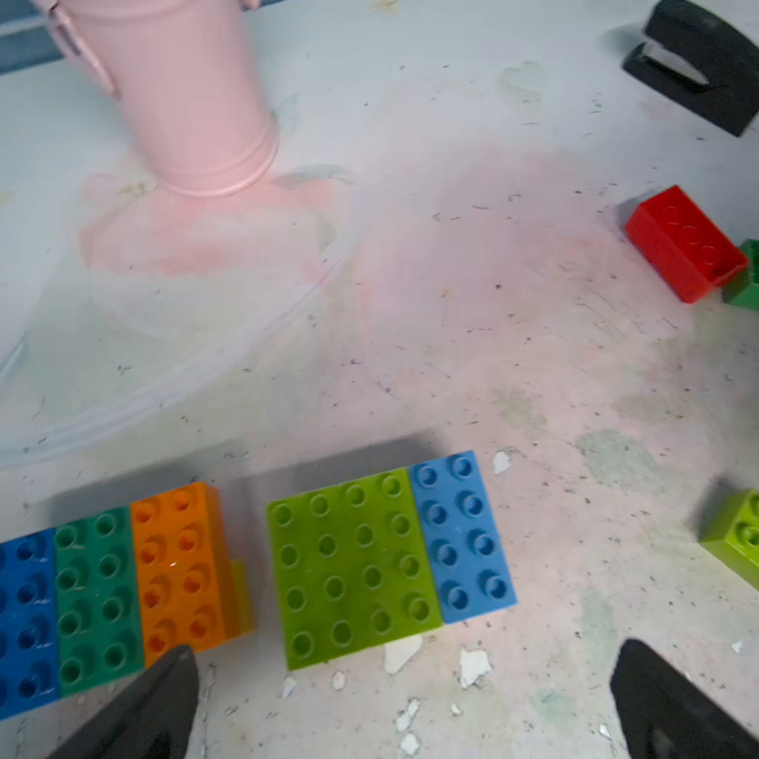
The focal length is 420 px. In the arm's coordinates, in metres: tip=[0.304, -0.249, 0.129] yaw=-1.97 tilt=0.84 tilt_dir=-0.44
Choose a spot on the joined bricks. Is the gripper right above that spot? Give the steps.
Joined bricks: at (358, 558)
Where the gripper would land: (398, 619)
Error right in the picture ≈ -0.017 m
Error up in the picture ≈ 0.021 m
Picture right, in the arm's axes = (cos(yaw), sin(yaw)) = (cos(-1.97), sin(-1.97)) = (-0.389, -0.921)
Picture up, in the arm's axes = (-sin(yaw), cos(yaw)) = (0.921, -0.389)
Move = error right * picture right + error up * picture up = -0.017 * (-0.389, -0.921) + 0.021 * (0.921, -0.389) = (0.026, 0.007) m
New position = tip + move = (0.304, -0.249) + (0.026, 0.007) = (0.330, -0.242) m
Distance to move = sqrt(0.026^2 + 0.007^2) = 0.027 m
Lined up (within 0.02 m)? 0.027 >= 0.02, so no
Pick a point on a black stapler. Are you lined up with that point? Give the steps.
Black stapler: at (706, 63)
Where the gripper would land: (398, 619)
Error right in the picture ≈ 0.208 m
Error up in the picture ≈ 0.317 m
Picture right, in the arm's axes = (cos(yaw), sin(yaw)) = (cos(-1.97), sin(-1.97)) = (-0.389, -0.921)
Picture up, in the arm's axes = (-sin(yaw), cos(yaw)) = (0.921, -0.389)
Move = error right * picture right + error up * picture up = 0.208 * (-0.389, -0.921) + 0.317 * (0.921, -0.389) = (0.211, -0.315) m
New position = tip + move = (0.304, -0.249) + (0.211, -0.315) = (0.515, -0.564) m
Distance to move = sqrt(0.211^2 + (-0.315)^2) = 0.379 m
Lined up (within 0.02 m)? 0.379 >= 0.02, so no
